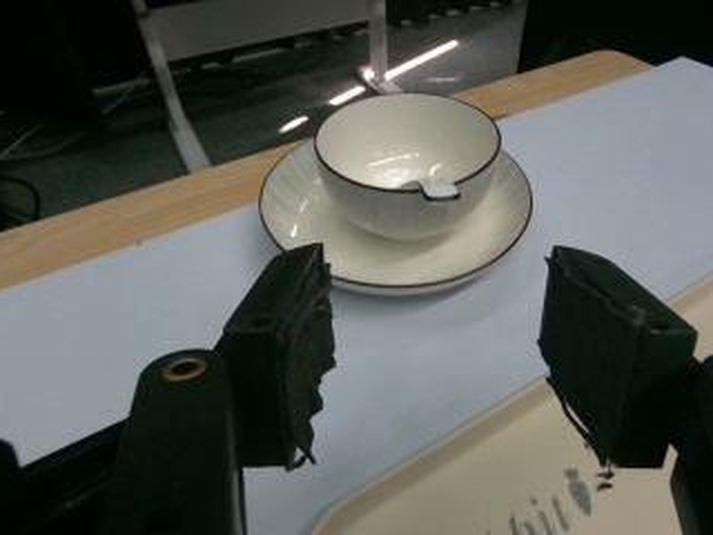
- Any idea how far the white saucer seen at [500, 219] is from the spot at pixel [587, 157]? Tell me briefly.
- approx 0.139m
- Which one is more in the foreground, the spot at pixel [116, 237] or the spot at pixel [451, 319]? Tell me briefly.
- That would be the spot at pixel [451, 319].
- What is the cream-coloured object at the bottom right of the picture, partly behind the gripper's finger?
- A tray with printed lettering
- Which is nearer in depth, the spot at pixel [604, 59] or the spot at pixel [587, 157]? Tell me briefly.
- The spot at pixel [587, 157] is nearer.
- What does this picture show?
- A dark two-fingered gripper is open over a table where a white bowl with a dark rim sits on a matching plate, with part of a cream tray nearby.
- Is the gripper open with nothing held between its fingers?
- Yes, it's open and empty.
